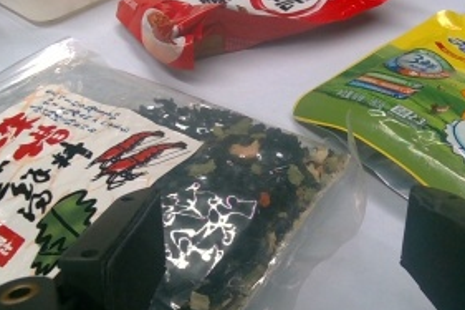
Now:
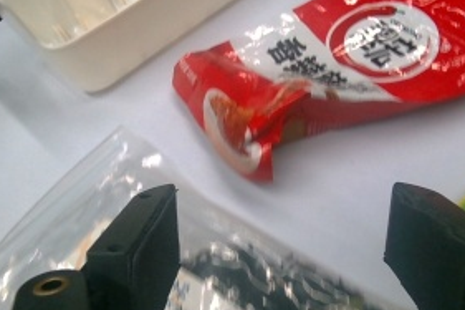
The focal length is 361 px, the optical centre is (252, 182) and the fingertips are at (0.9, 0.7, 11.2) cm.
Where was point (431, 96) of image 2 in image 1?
[318, 21]
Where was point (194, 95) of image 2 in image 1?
[134, 17]
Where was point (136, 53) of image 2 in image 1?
out of view
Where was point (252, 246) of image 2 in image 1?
[173, 99]
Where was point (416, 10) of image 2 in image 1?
out of view
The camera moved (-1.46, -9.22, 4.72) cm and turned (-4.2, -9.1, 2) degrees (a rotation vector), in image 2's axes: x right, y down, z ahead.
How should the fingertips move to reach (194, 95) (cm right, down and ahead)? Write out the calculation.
In image 1: (134, 17)
Lens distortion: small
Corrected for the turn = (134, 17) rotated by (4.2, 9.1, -2) degrees = (186, -5)
Parallax in y = -5 − 95 = -100 px
Pixels from centre = -5 − 182 = -187 px
Depth = (focal length × move down − pixels from centre × move ahead) ÷ parallax = (361 × (-9.22) − (-187) × 4.72) ÷ (-100) = (-3328.42 − (-882.64)) ÷ (-100) = -2445.78 ÷ (-100) = 24.5 cm
Right of the camera = (x − centre x) × depth ÷ focal length = (194 − 252) × 24.5 ÷ 361 = -3.9 cm
Down from the camera = (y − centre y) × depth ÷ focal length = (95 − 182) × 24.5 ÷ 361 = -5.9 cm
From the fingertips = (right, down, depth) − fingertips = (-3.9, -5.9, 24.5) − (0.9, 0.7, 11.2) = (-4.8, -6.6, 13.3) cm
Between the fingers? no
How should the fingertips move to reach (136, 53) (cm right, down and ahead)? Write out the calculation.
In image 1: out of view, so can't triangulate
Estimated depth ≈ 30.3 cm
Right of the camera = (x − centre x) × depth ÷ focal length = (136 − 252) × 30.3 ÷ 361 = -9.7 cm
Down from the camera = (y − centre y) × depth ÷ focal length = (53 − 182) × 30.3 ÷ 361 = -10.8 cm
From the fingertips = (right, down, depth) − fingertips = (-9.7, -10.8, 30.3) − (0.9, 0.7, 11.2) = (-10.6, -11.5, 19.1) cm
Between the fingers? no
